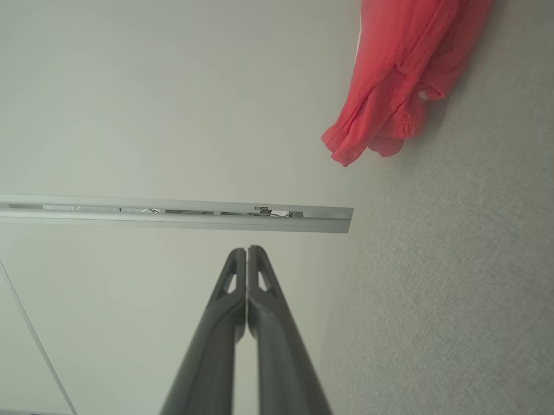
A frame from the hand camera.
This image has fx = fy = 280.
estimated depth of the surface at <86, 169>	644 mm
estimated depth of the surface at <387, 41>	218 mm
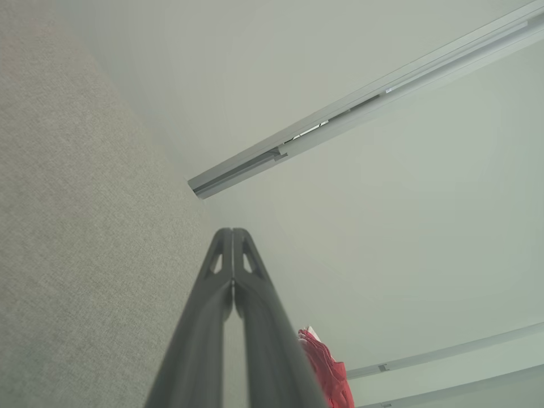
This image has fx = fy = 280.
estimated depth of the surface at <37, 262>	146 mm
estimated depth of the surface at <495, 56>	607 mm
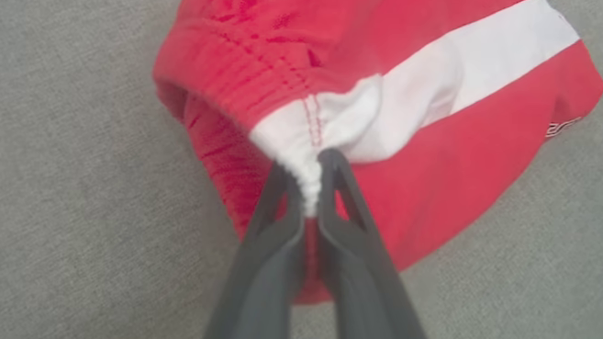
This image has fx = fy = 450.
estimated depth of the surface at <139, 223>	196 mm
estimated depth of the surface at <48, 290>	180 mm
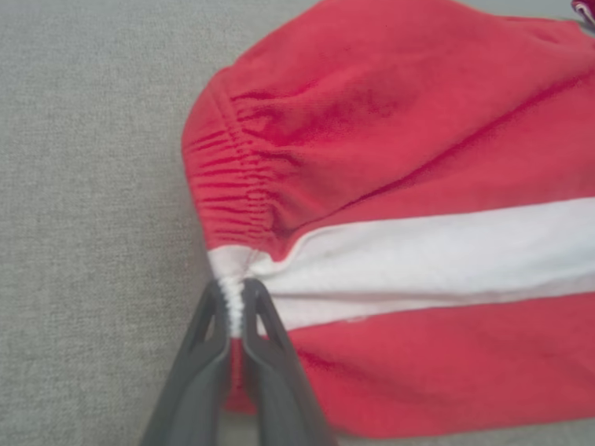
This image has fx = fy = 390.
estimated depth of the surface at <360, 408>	110 mm
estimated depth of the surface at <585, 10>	421 mm
